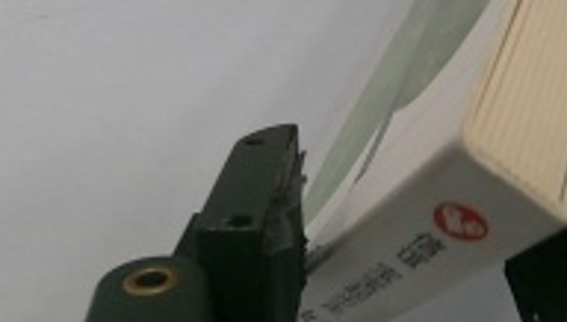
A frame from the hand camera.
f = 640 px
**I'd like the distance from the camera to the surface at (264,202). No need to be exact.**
0.09 m

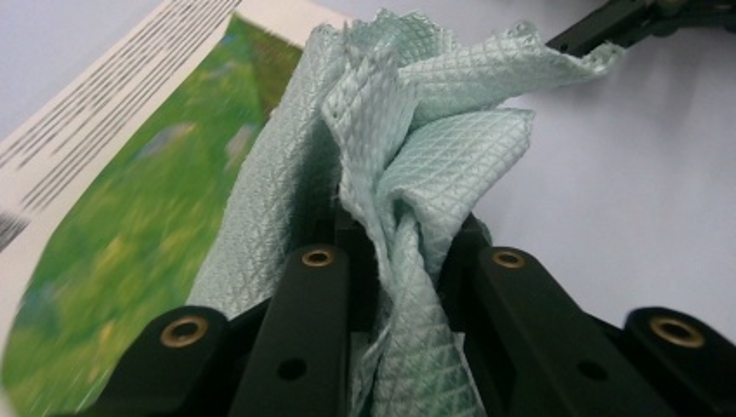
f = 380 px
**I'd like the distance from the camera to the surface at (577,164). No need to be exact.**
0.15 m

